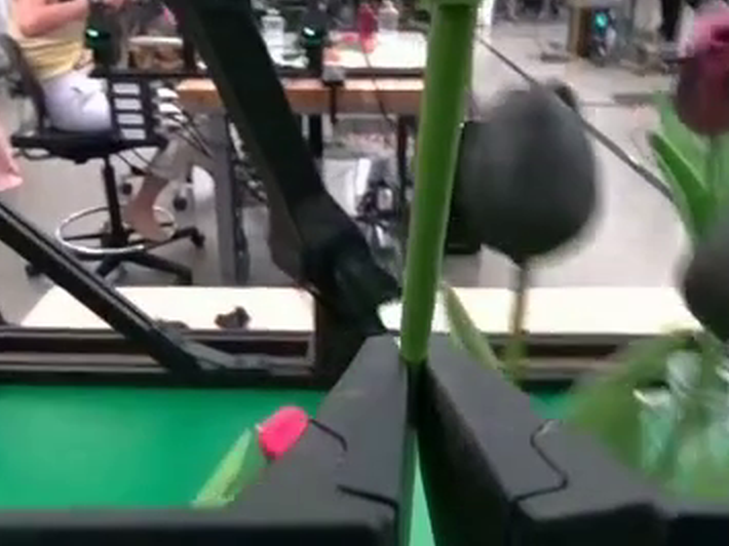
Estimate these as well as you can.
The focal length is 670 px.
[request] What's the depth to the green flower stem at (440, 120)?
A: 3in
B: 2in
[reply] A
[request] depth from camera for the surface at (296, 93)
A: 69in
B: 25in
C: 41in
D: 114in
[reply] A
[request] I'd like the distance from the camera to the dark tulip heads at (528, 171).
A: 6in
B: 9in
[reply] A
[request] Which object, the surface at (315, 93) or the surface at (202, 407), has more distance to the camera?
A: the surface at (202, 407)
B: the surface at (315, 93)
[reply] B
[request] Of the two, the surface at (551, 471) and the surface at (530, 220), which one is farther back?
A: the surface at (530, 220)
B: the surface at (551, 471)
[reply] A
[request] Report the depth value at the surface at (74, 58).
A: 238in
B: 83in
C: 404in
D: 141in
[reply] B
